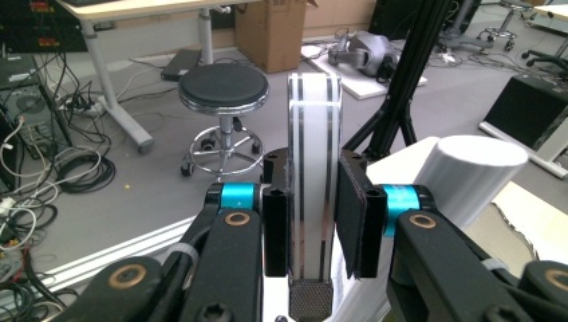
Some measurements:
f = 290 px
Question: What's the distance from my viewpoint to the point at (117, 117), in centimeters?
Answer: That's 143.4 cm.

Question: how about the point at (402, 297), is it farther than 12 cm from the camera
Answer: No

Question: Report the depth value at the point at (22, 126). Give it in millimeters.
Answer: 1146 mm or so.

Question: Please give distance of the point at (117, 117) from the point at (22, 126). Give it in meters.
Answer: I'd say 0.367 m.

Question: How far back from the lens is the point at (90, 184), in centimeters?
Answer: The point at (90, 184) sits about 116.9 cm away.

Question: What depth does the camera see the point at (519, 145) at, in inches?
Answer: Roughly 64.3 in from the viewpoint.

